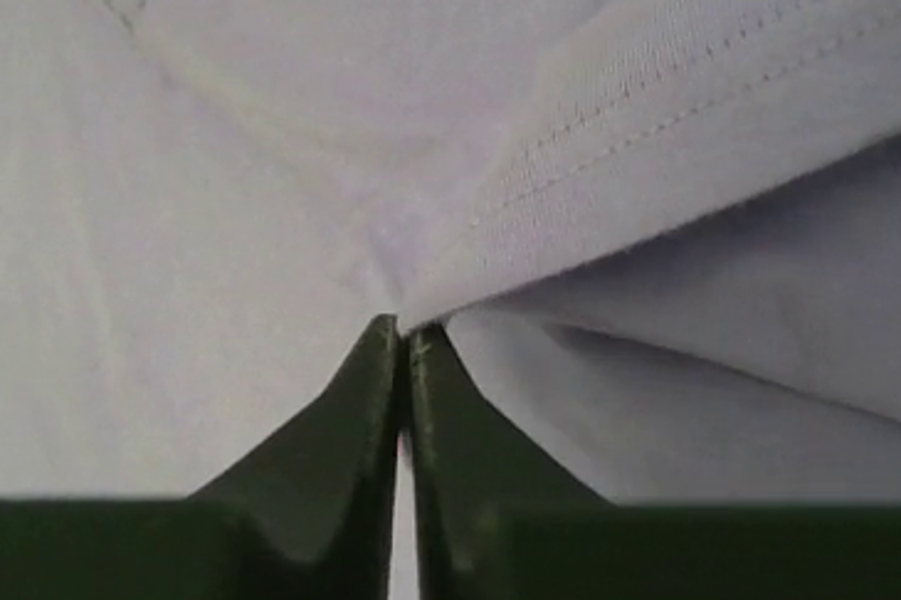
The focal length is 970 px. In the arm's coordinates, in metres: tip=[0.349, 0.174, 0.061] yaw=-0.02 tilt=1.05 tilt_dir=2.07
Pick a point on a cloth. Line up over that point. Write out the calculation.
Cloth: pixel (309, 3)
Spot straight below the gripper: (537, 312)
Error right in the image ≈ -0.064 m
Error up in the image ≈ 0.064 m
Image right, in the arm's axes = (cos(yaw), sin(yaw)) = (cos(-0.02), sin(-0.02)) = (1.000, -0.020)
Image up, in the arm's axes = (-sin(yaw), cos(yaw)) = (0.020, 1.000)
Move = error right × image right + error up × image up = -0.064 × (1.000, -0.020) + 0.064 × (0.020, 1.000) = (-0.063, 0.065) m
Goal = tip + move = (0.349, 0.174) + (-0.063, 0.065) = (0.286, 0.239) m
Distance to move = √((-0.063)² + 0.065²) = 0.091 m
Lined up already (within 0.02 m)? 0.091 ≥ 0.02, so no
